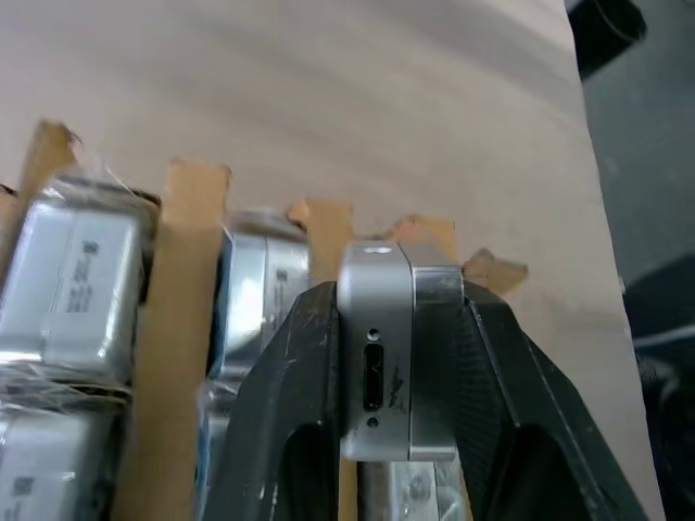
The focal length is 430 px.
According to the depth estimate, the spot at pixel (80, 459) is 8.6 cm from the camera.
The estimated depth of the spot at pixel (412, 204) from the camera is 20.9 cm.
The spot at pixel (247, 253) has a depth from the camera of 11.8 cm.
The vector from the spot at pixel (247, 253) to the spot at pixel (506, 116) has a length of 22.0 cm.
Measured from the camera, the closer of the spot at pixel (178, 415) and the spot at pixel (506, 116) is the spot at pixel (178, 415).
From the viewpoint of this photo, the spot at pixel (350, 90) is 22.3 cm away.
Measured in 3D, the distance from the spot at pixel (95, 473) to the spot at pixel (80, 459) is 0.7 cm.
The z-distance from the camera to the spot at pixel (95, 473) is 9.1 cm.
